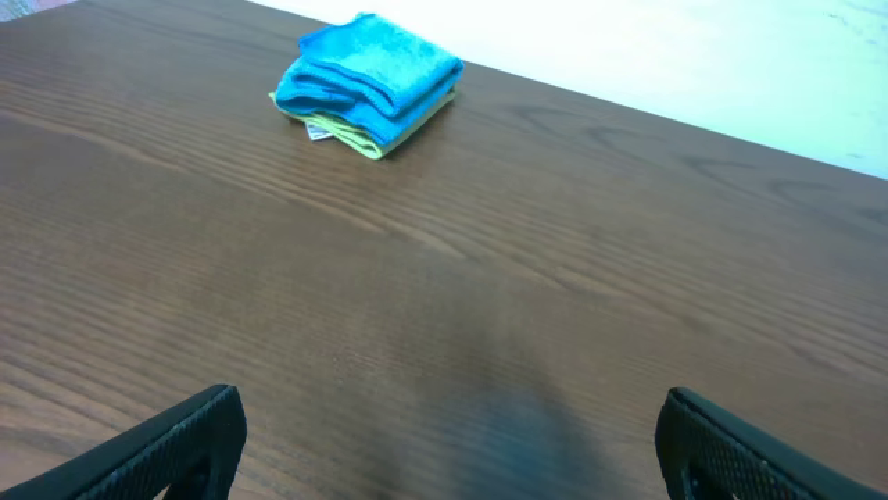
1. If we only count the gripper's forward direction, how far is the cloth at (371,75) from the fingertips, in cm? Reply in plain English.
Depth-wise, along the approach, the cloth at (371,75) lies in front of the fingers by 30.5cm.
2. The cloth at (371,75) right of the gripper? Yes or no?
no
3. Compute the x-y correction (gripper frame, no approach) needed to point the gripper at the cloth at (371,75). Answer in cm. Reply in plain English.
To line the gripper up with the cloth at (371,75) in its own frame, it should move 6.0cm to the left and 4.0cm up.
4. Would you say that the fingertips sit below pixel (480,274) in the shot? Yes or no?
Yes.
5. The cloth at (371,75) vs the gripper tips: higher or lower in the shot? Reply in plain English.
In the shot, the cloth at (371,75) appears higher than the gripper tips.
